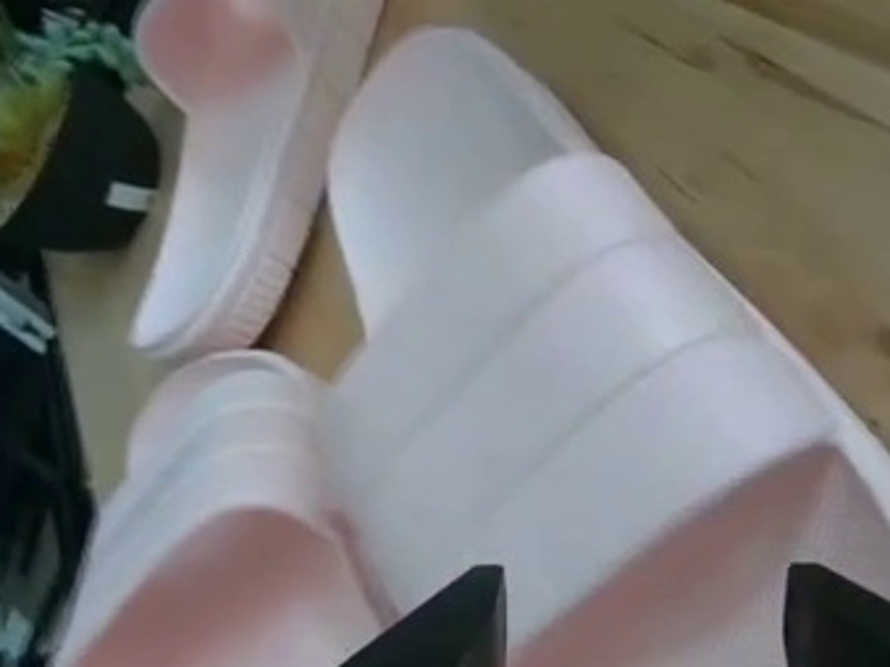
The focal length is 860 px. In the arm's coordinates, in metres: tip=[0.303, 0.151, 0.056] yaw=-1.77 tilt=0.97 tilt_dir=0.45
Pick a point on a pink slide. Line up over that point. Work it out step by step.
Pink slide: at (253, 43)
Spot straight below the gripper: (879, 654)
Error right in the picture ≈ -0.201 m
Error up in the picture ≈ 0.247 m
Picture right, in the arm's axes = (cos(yaw), sin(yaw)) = (cos(-1.77), sin(-1.77)) = (-0.198, -0.980)
Picture up, in the arm's axes = (-sin(yaw), cos(yaw)) = (0.980, -0.198)
Move = error right × picture right + error up × picture up = -0.201 × (-0.198, -0.980) + 0.247 × (0.980, -0.198) = (0.282, 0.148) m
Goal = tip + move = (0.303, 0.151) + (0.282, 0.148) = (0.585, 0.299) m
Length of the move = √(0.282² + 0.148²) = 0.318 m
Lined up before the move (within 0.02 m)? 0.318 ≥ 0.02, so no
